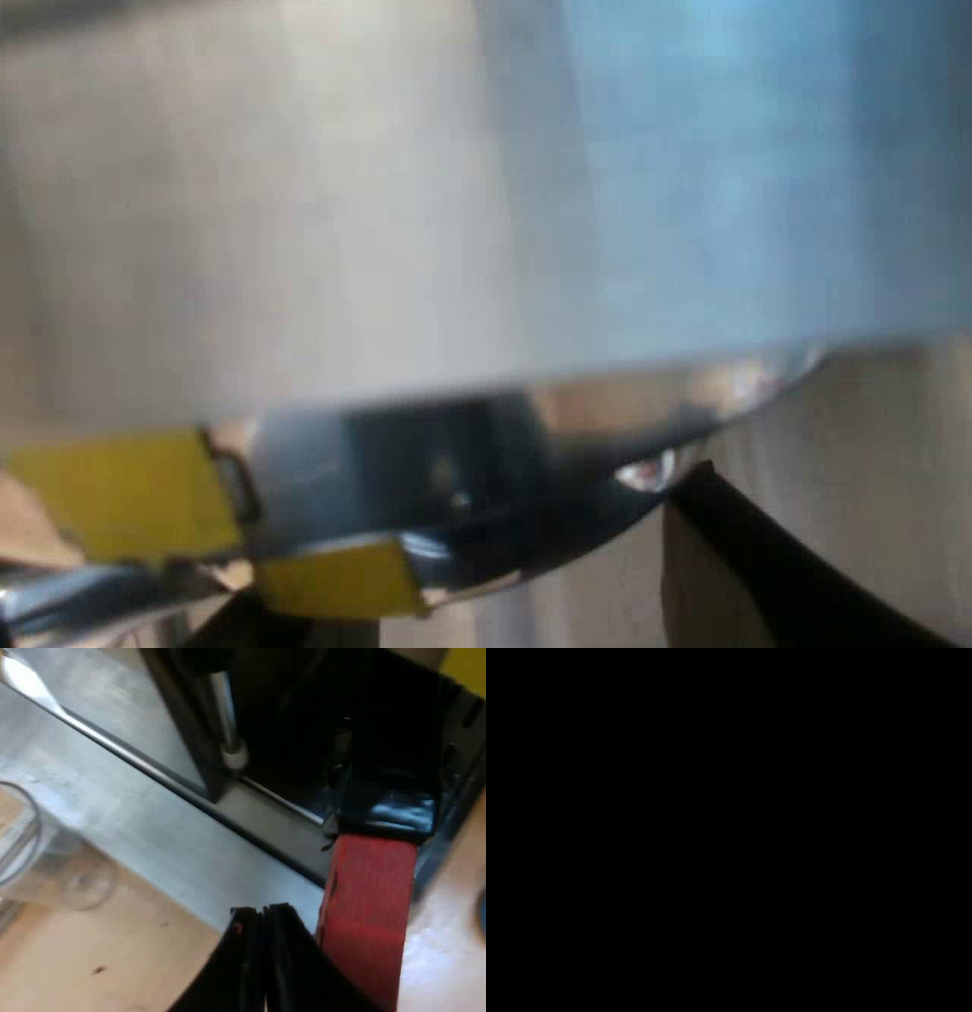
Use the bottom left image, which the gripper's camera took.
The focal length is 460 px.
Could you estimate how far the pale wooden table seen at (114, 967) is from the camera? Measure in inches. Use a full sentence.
The range from the camera to the pale wooden table seen at (114, 967) is 11.6 in.
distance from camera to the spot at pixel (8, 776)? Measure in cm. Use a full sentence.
Relative to the camera, the spot at pixel (8, 776) sits at a depth of 27.8 cm.
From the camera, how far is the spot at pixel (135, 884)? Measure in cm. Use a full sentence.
From where the picture was taken, the spot at pixel (135, 884) is about 30.8 cm away.
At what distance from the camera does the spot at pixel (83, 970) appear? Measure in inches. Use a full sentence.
Seen from the camera, the spot at pixel (83, 970) lies at a depth of 11.6 in.
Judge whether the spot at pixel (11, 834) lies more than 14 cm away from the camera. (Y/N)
Y
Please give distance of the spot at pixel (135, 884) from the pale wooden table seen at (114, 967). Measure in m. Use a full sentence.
The segment joining the spot at pixel (135, 884) and the pale wooden table seen at (114, 967) has a length of 0.053 m.
